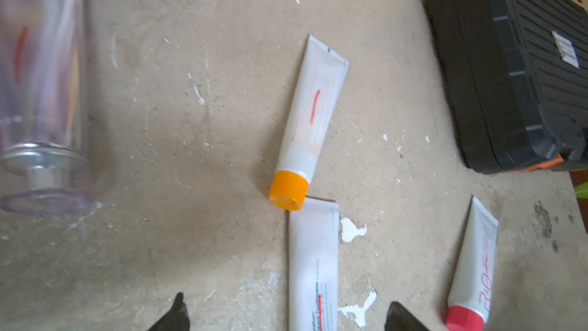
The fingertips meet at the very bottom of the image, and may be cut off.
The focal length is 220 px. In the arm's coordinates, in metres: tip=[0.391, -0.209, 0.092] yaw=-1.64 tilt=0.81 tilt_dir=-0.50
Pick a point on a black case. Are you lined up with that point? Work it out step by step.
Black case: at (530, 105)
Going straight down, the gripper lands at: (249, 289)
Error right in the image ≈ 0.279 m
Error up in the image ≈ 0.166 m
Image right, in the arm's axes = (cos(yaw), sin(yaw)) = (cos(-1.64), sin(-1.64)) = (-0.069, -0.998)
Image up, in the arm's axes = (-sin(yaw), cos(yaw)) = (0.998, -0.069)
Move = error right × image right + error up × image up = 0.279 × (-0.069, -0.998) + 0.166 × (0.998, -0.069) = (0.146, -0.290) m
New position = tip + move = (0.391, -0.209) + (0.146, -0.290) = (0.537, -0.499) m
Distance to move = √(0.146² + (-0.290)²) = 0.325 m
Lined up (within 0.02 m)? 0.325 ≥ 0.02, so no
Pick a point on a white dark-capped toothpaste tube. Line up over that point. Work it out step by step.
White dark-capped toothpaste tube: at (313, 244)
Going straight down, the gripper lands at: (249, 289)
Error right in the image ≈ 0.048 m
Error up in the image ≈ 0.030 m
Image right, in the arm's axes = (cos(yaw), sin(yaw)) = (cos(-1.64), sin(-1.64)) = (-0.069, -0.998)
Image up, in the arm's axes = (-sin(yaw), cos(yaw)) = (0.998, -0.069)
Move = error right × image right + error up × image up = 0.048 × (-0.069, -0.998) + 0.030 × (0.998, -0.069) = (0.027, -0.050) m
New position = tip + move = (0.391, -0.209) + (0.027, -0.050) = (0.418, -0.259) m
Distance to move = √(0.027² + (-0.050)²) = 0.057 m
Lined up already (within 0.02 m)? 0.057 ≥ 0.02, so no
